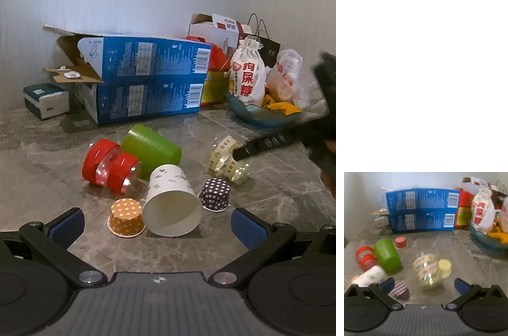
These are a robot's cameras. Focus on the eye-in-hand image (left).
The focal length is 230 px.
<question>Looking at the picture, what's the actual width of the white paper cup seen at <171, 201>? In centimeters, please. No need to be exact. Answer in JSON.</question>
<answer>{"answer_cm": 6}</answer>
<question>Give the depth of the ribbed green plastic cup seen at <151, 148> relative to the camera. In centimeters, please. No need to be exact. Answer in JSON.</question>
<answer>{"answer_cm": 34}</answer>
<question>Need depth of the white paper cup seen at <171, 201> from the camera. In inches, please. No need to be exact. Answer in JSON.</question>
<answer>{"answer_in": 10}</answer>
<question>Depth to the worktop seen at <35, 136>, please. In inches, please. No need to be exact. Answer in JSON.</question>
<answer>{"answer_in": 18}</answer>
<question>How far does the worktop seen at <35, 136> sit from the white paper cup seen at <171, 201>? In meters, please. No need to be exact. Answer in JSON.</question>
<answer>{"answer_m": 0.36}</answer>
